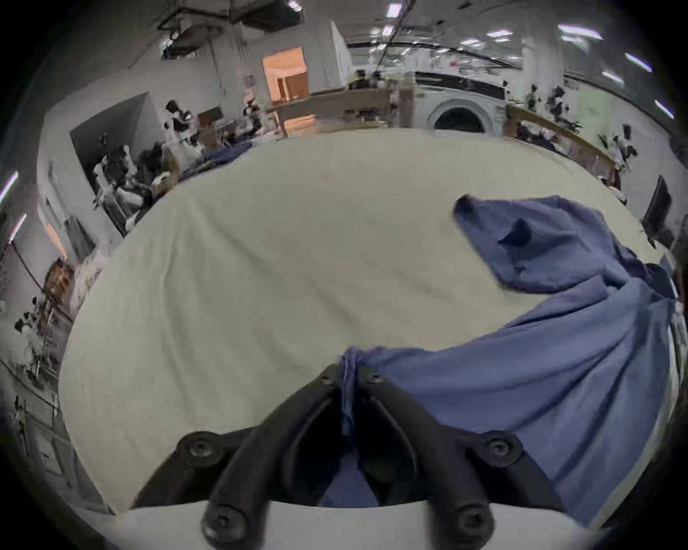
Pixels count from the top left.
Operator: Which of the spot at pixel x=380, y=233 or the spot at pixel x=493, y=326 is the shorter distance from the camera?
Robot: Between the spot at pixel x=380, y=233 and the spot at pixel x=493, y=326, the one more in the foreground is the spot at pixel x=493, y=326.
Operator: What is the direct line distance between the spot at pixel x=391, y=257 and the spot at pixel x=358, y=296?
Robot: Going straight from the spot at pixel x=391, y=257 to the spot at pixel x=358, y=296 covers 5.4 cm.
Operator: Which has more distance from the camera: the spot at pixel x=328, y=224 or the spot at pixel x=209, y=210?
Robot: Of the spot at pixel x=209, y=210 and the spot at pixel x=328, y=224, the more remote from the camera is the spot at pixel x=209, y=210.
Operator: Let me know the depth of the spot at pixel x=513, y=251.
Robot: Seen from the camera, the spot at pixel x=513, y=251 lies at a depth of 14.4 cm.
